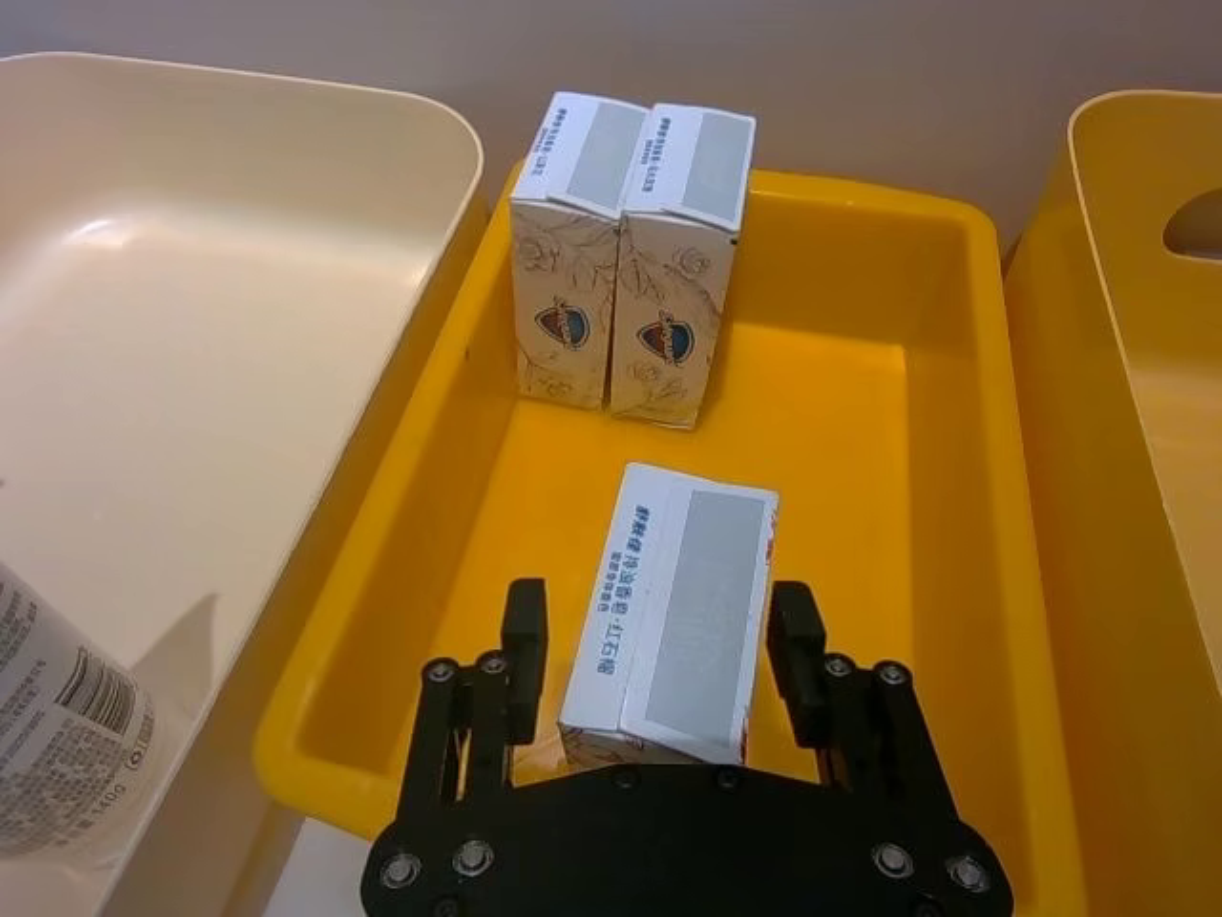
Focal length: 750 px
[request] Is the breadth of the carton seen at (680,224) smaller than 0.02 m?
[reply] no
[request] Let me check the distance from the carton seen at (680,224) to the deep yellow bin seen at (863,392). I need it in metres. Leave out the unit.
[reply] 0.134
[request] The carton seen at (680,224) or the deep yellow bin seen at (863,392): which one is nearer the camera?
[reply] carton
